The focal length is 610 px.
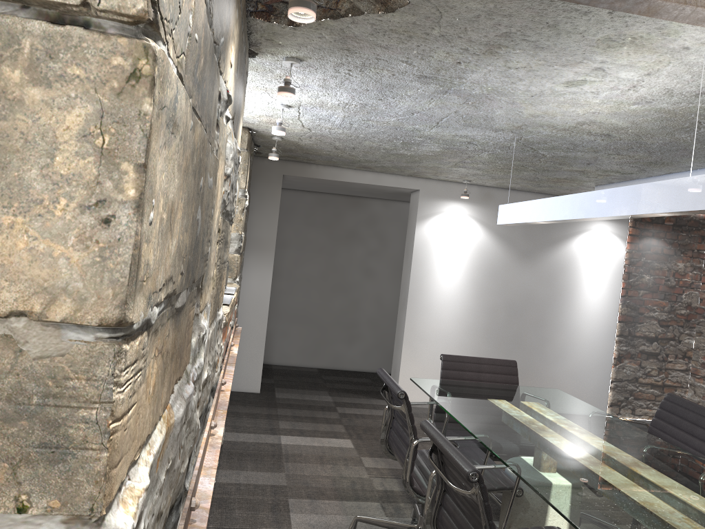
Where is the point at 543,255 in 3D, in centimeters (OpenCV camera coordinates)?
(187, -8, 599)

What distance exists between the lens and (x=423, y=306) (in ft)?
19.1

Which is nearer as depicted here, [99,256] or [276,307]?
[99,256]

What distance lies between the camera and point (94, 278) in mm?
552

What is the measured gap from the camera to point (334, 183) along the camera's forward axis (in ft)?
19.5

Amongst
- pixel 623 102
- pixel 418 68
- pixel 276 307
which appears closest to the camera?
pixel 418 68

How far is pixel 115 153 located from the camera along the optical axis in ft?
1.80

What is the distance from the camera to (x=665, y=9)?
1510 millimetres

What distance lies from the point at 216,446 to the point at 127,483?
3.58ft

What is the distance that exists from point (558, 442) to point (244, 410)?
310cm

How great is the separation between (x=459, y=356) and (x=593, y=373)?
10.2 feet

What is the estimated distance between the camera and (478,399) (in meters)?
3.08

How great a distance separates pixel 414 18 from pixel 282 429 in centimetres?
339

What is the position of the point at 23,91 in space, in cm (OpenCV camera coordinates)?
(-29, -15, 54)

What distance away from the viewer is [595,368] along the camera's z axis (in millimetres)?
6116

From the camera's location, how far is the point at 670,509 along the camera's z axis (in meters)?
1.85

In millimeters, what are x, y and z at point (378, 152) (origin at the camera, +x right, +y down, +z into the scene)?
(195, -847, 4622)

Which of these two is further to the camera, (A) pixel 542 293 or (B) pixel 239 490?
(A) pixel 542 293

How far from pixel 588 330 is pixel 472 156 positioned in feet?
8.93

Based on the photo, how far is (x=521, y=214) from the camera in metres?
3.19

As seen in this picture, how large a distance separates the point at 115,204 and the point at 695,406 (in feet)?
10.1

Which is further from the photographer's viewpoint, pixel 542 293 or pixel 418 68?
pixel 542 293

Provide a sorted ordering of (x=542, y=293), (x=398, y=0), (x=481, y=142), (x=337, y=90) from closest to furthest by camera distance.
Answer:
(x=398, y=0) → (x=337, y=90) → (x=481, y=142) → (x=542, y=293)
